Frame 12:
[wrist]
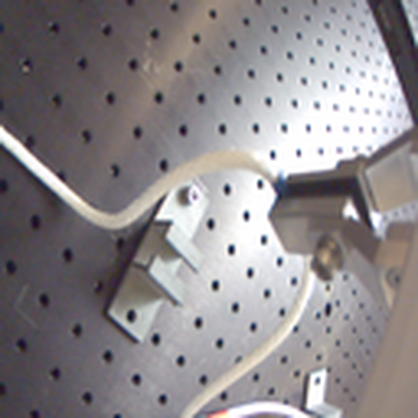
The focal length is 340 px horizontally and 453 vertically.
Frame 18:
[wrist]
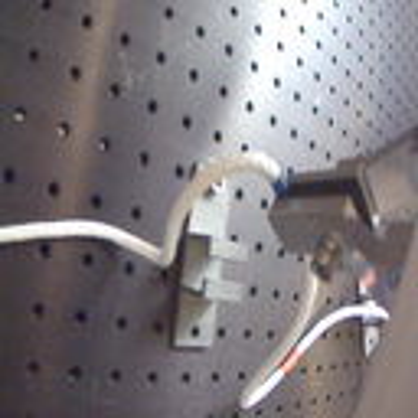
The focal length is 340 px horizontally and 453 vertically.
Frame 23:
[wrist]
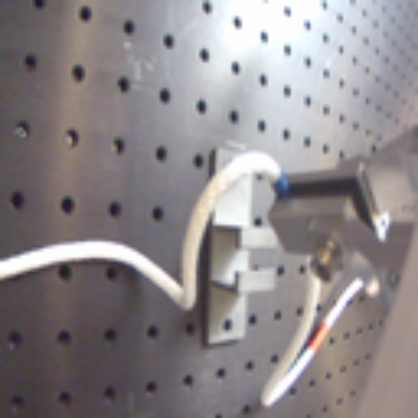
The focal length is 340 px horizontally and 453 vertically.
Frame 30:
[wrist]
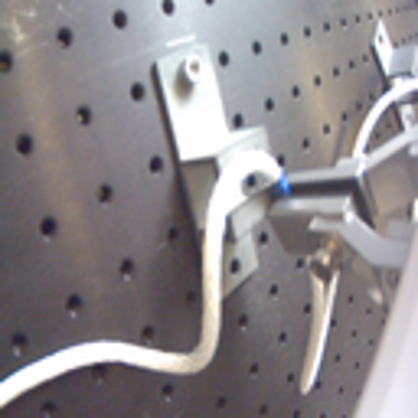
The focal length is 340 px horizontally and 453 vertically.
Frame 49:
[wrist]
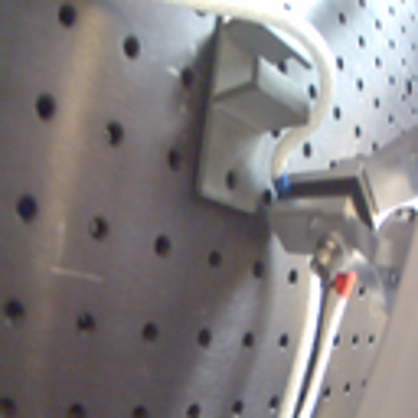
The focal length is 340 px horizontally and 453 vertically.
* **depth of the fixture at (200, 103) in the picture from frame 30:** 6 inches
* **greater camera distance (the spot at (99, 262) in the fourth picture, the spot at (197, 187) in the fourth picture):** The spot at (197, 187) in the fourth picture
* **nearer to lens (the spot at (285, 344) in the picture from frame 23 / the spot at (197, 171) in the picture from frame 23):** The spot at (197, 171) in the picture from frame 23
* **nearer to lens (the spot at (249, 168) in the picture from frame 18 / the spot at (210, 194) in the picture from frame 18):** The spot at (249, 168) in the picture from frame 18
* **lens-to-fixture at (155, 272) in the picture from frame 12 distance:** 8 inches
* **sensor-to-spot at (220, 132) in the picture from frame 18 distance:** 9 inches
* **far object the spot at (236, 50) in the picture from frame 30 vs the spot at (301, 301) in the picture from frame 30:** The spot at (301, 301) in the picture from frame 30
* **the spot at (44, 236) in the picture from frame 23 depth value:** 6 inches
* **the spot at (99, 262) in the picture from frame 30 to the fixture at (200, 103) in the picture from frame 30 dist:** 3 inches
